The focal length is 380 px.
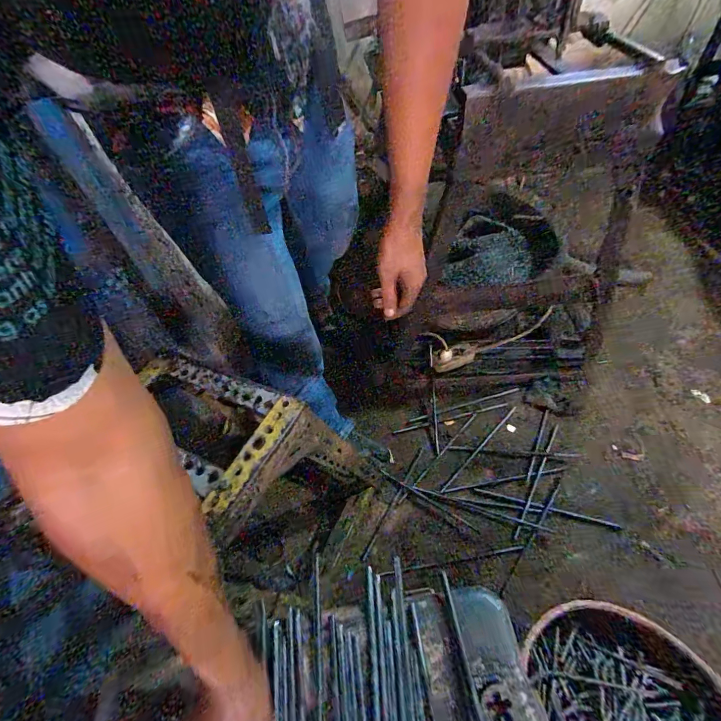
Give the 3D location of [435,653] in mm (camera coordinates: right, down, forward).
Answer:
(86, 332, 428)

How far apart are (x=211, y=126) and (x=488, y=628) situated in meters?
0.647

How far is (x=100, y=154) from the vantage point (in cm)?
36.4

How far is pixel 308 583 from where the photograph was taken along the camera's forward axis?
1.574 feet

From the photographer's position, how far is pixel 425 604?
1.496 ft

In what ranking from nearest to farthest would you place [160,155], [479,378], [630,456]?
[160,155] < [630,456] < [479,378]

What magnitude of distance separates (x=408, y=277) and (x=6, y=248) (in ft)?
1.247

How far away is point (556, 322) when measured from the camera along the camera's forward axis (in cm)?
105.8

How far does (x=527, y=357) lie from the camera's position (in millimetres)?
1067

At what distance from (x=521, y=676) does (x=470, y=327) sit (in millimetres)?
856

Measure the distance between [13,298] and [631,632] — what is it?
884 millimetres

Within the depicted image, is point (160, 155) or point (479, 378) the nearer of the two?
point (160, 155)

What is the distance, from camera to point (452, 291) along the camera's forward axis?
1.180 m

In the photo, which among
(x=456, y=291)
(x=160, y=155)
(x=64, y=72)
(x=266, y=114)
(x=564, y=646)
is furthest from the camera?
(x=456, y=291)

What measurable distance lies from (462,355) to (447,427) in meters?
0.224

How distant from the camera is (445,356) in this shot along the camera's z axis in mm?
1032

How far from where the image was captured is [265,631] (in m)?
0.445

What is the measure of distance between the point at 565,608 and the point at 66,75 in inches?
32.25

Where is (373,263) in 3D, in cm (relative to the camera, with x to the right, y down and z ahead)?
(3.3, -24.1, 93.6)

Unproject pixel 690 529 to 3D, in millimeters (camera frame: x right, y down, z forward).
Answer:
(682, 350, 781)

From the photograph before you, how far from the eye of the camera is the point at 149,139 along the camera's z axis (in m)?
0.387

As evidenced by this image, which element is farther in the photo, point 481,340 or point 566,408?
point 481,340

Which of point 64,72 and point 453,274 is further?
point 453,274
